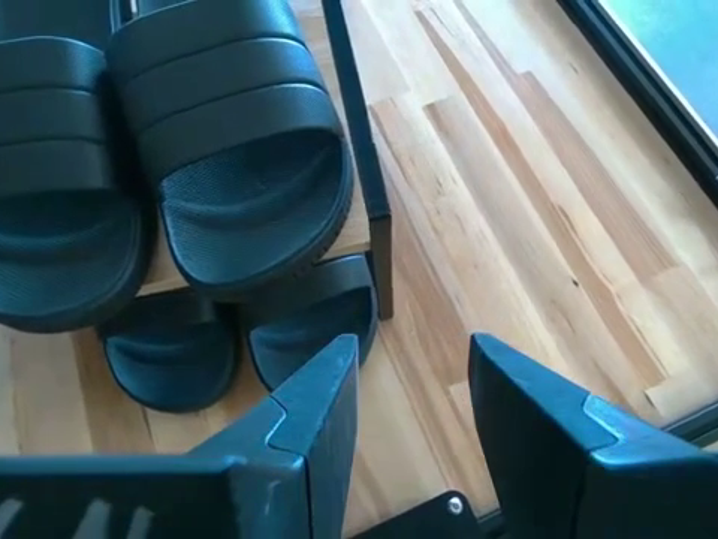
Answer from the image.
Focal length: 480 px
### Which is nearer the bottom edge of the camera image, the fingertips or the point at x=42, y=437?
the point at x=42, y=437

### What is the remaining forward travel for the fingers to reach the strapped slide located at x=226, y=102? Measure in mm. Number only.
131

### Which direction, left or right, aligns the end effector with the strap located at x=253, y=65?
left

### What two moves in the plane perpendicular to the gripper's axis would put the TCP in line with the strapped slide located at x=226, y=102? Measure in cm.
left 7.6, then up 5.1

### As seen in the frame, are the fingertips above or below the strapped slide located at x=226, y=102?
below

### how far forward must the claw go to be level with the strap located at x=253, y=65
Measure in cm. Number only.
14.2

